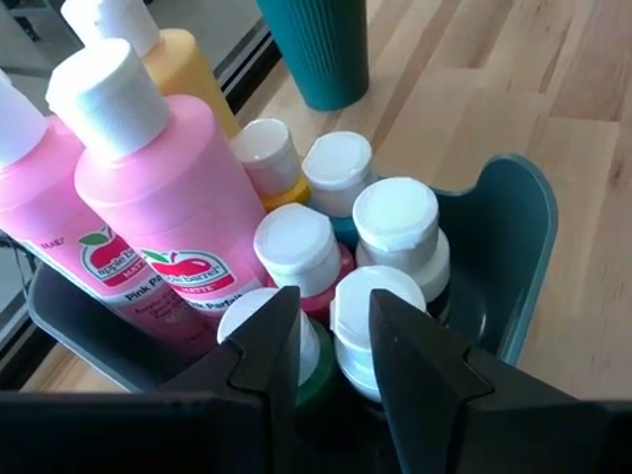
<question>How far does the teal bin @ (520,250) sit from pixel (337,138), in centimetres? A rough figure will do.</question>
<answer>roughly 8cm</answer>
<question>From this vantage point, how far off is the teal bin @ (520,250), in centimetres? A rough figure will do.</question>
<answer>roughly 17cm</answer>
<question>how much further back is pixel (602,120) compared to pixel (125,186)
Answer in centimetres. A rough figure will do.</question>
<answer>roughly 15cm</answer>
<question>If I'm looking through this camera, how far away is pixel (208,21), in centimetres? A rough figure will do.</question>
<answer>roughly 255cm</answer>
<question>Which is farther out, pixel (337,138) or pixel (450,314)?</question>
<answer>pixel (450,314)</answer>
